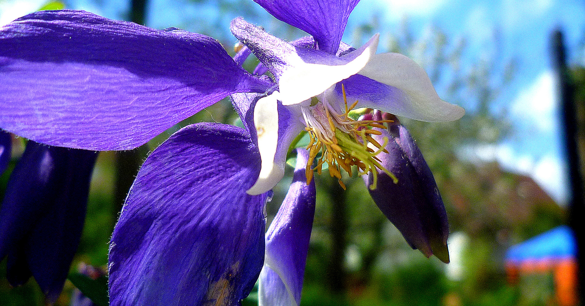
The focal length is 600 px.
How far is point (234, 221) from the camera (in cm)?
7.8
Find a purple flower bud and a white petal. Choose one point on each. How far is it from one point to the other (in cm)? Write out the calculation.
Purple flower bud: pixel (411, 194), depth ≈ 8.4 cm
White petal: pixel (412, 88), depth ≈ 7.4 cm
Difference across the image ≈ 1.4 cm
Depth difference = 8.4 - 7.4 = 1.0 cm
Distance = √(difference across the image² + depth difference²) = √(1.4² + 1.0²) = 1.7 cm
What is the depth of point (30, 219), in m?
0.09
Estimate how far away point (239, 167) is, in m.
0.08
